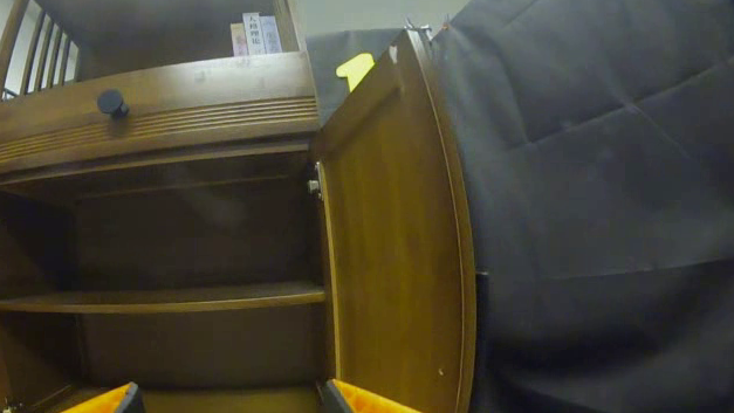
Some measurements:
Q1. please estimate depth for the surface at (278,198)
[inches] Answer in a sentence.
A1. The camera is separated from the surface at (278,198) by 30.4 inches.

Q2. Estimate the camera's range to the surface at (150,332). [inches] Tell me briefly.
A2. The surface at (150,332) is at a depth of 26.5 inches.

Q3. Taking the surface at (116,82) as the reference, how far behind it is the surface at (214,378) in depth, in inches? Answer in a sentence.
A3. Seen from the camera, the surface at (214,378) lies further off than the surface at (116,82) by about 10.5 inches.

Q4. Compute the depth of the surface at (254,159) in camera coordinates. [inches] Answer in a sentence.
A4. In this image, the depth of the surface at (254,159) is roughly 20.1 inches.

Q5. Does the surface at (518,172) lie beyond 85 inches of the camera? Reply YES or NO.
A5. NO

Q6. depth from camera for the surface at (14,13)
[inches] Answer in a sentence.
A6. The camera's distance to the surface at (14,13) comes out to 17.3 inches.

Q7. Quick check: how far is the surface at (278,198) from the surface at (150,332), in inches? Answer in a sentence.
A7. The surface at (278,198) and the surface at (150,332) are 17.5 inches apart.

